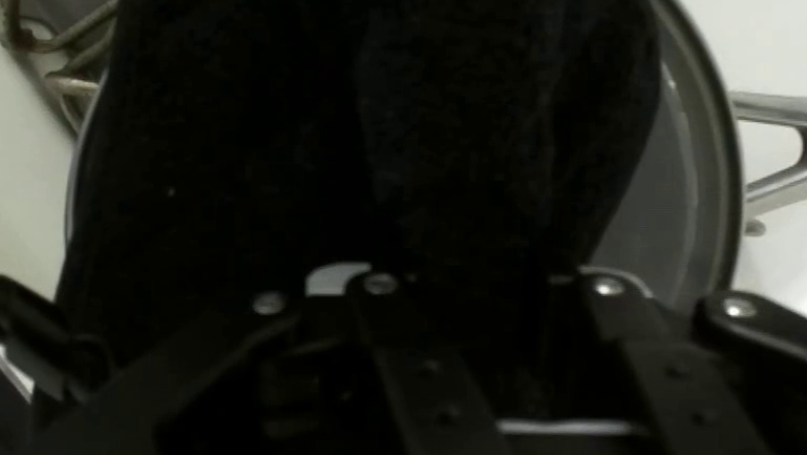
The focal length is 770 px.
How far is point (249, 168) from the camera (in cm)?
15.3
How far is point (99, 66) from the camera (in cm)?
30.4
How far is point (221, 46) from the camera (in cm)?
14.4
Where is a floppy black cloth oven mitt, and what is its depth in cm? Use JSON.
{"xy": [379, 102], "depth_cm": 14.3}
